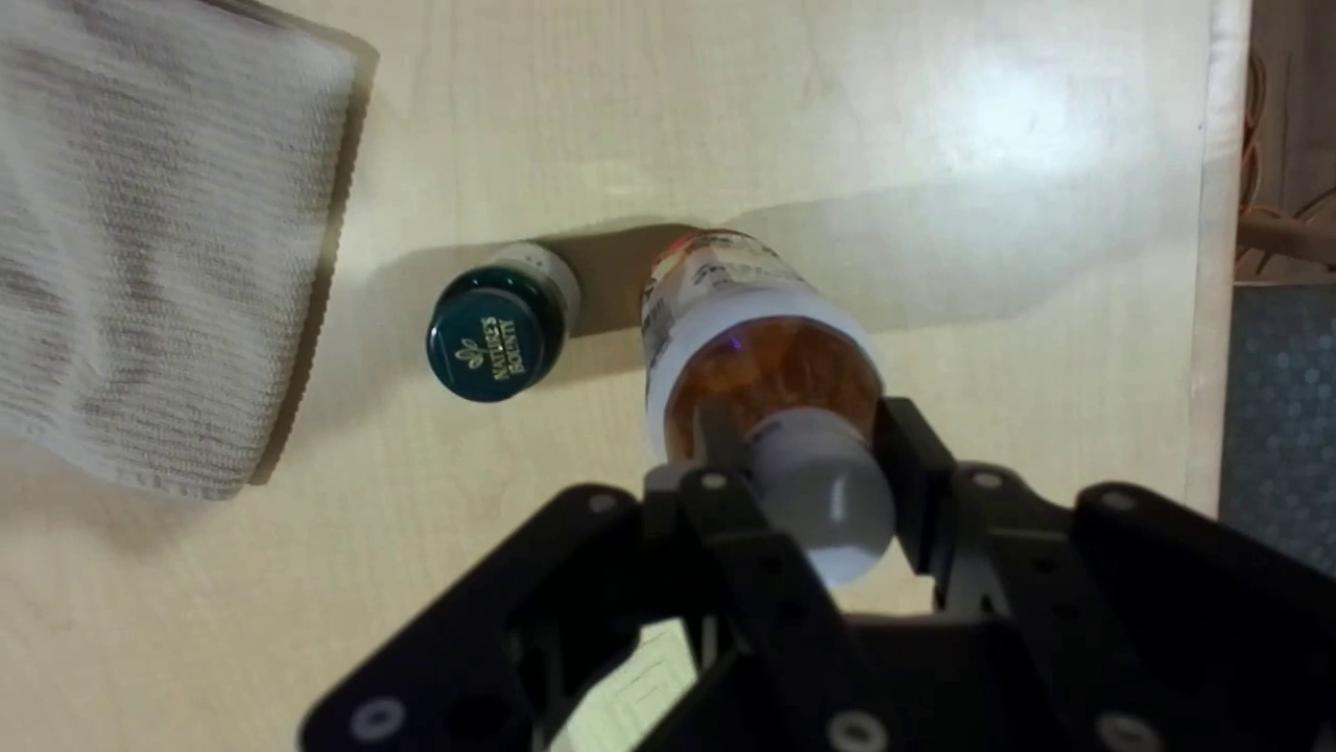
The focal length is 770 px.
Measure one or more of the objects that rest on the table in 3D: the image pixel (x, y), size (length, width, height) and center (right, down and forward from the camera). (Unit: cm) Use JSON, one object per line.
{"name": "green capped bottle", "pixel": [501, 326], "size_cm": [4.8, 4.3, 10.9], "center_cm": [-6.1, -3.0, 31.6]}

